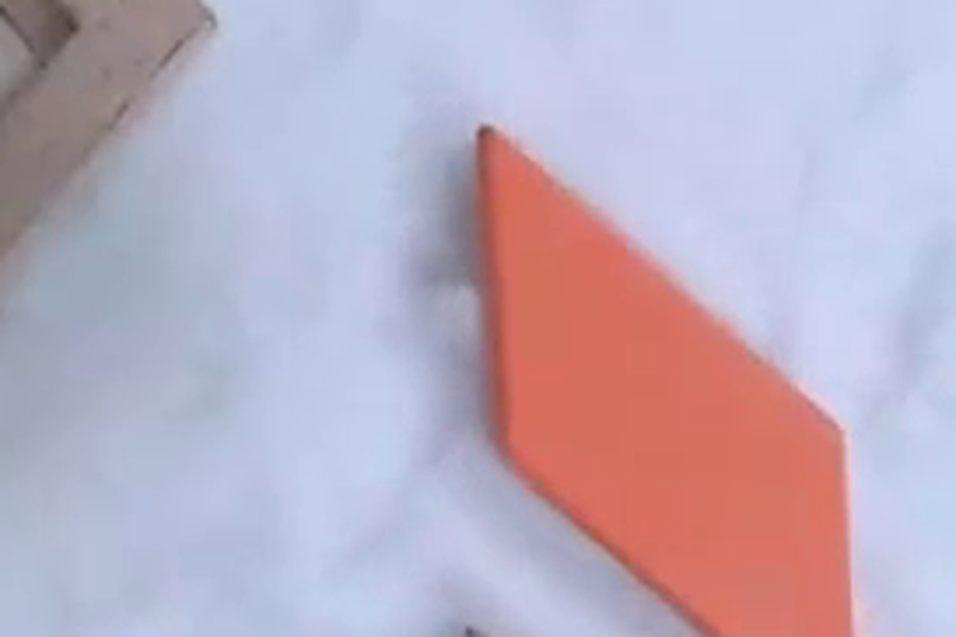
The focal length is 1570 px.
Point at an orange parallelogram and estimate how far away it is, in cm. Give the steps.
Position in the image: (635, 407)
Opposite edges: (589, 529), (748, 347)
Apparent size = sqrt((748 - 589)**2 + (529 - 347)**2) = 242 px
Real size ~ 2.5 cm
Distance from the camera = focal length * real size / apparent size = 1570 * 2.5 / 242 = 16.2 cm
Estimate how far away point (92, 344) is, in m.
0.170
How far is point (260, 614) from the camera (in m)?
0.172
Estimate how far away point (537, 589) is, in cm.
17.2
